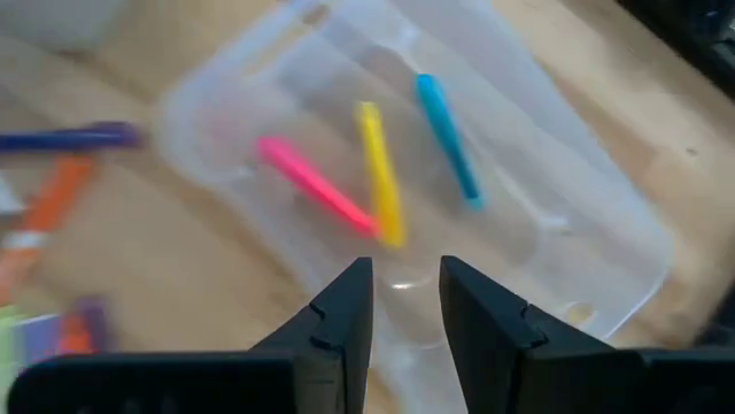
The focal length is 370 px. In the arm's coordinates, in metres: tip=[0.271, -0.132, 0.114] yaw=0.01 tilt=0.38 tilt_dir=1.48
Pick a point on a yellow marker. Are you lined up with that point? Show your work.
Yellow marker: at (386, 197)
Going straight down, the gripper lands at: (384, 241)
Error right in the picture: about 0.001 m
Error up in the picture: about 0.026 m
Picture right, in the arm's axes = (cos(yaw), sin(yaw)) = (cos(0.01), sin(0.01)) = (1.000, 0.010)
Picture up, in the arm's axes = (-sin(yaw), cos(yaw)) = (-0.010, 1.000)
Move = error right * picture right + error up * picture up = 0.001 * (1.000, 0.010) + 0.026 * (-0.010, 1.000) = (0.001, 0.026) m
New position = tip + move = (0.271, -0.132) + (0.001, 0.026) = (0.272, -0.106) m
Distance to move = sqrt(0.001^2 + 0.026^2) = 0.026 m
Lined up (within 0.02 m)? 0.026 >= 0.02, so no
